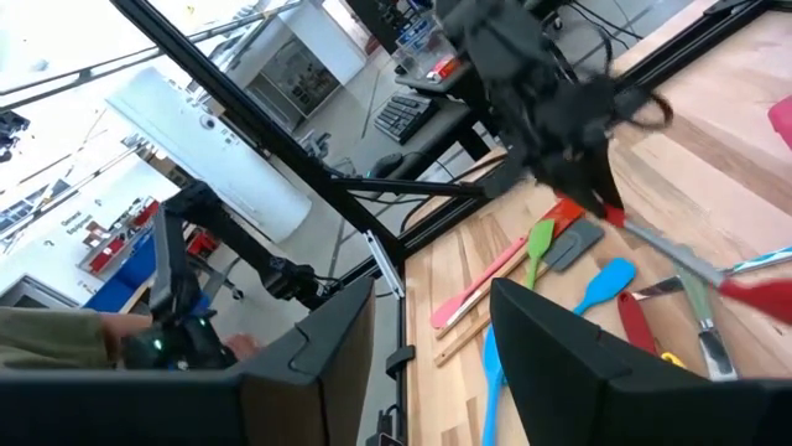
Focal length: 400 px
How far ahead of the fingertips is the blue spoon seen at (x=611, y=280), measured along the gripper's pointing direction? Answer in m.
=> About 0.325 m
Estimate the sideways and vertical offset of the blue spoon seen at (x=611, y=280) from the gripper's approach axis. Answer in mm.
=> 245 mm to the right, 173 mm down
